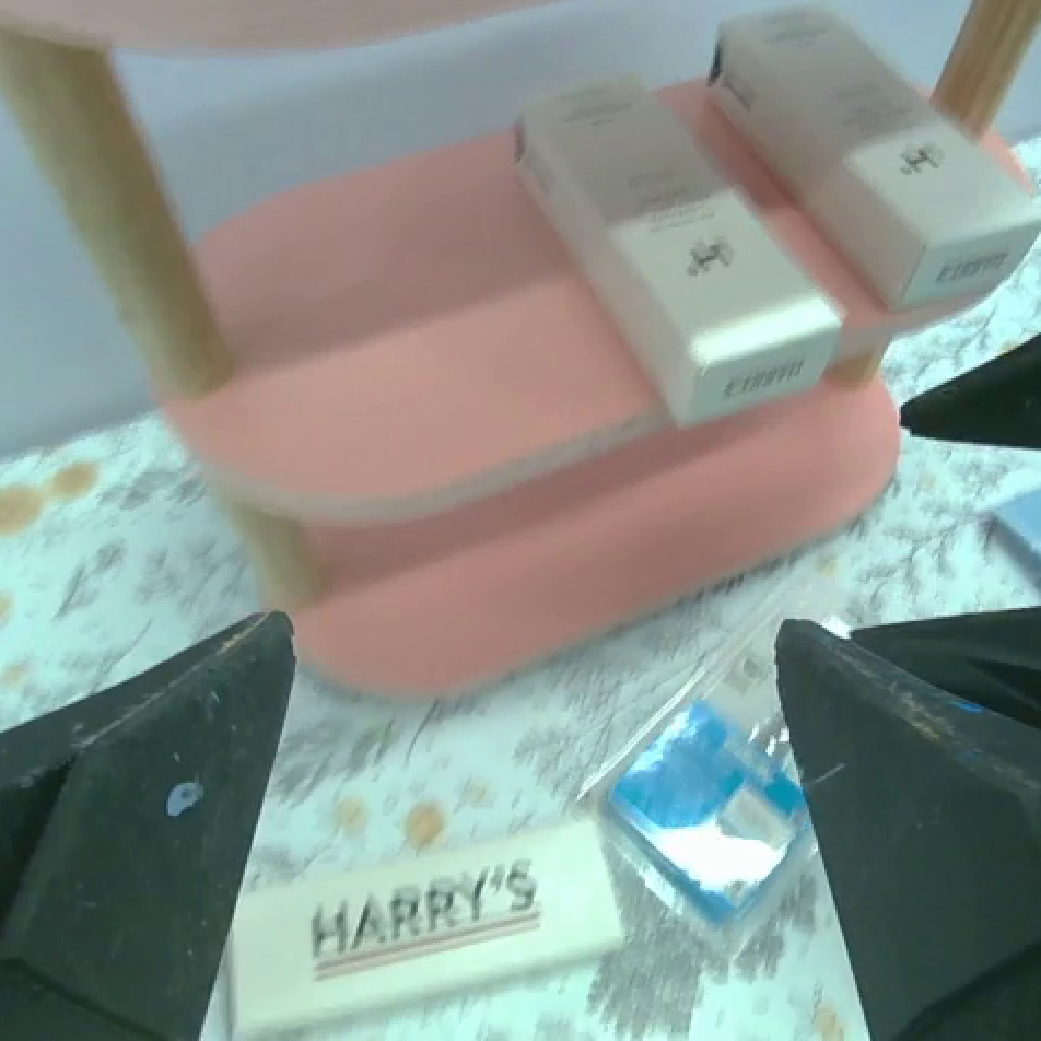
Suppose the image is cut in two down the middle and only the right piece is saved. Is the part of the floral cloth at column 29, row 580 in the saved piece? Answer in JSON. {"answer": "no"}
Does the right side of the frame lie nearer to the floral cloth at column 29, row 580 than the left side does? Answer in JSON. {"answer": "no"}
